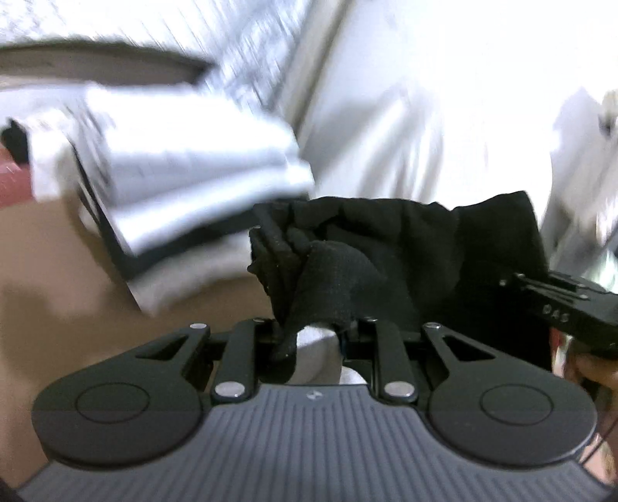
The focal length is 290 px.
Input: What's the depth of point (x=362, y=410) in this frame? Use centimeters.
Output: ~5.6 centimeters
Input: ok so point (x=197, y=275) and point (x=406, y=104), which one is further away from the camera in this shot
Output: point (x=406, y=104)
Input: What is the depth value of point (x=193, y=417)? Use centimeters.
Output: ~5.1 centimeters
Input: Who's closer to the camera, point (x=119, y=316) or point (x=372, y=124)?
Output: point (x=119, y=316)
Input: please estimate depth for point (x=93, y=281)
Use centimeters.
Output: ~34.5 centimeters
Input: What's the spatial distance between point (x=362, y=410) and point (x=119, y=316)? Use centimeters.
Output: ~39.0 centimeters
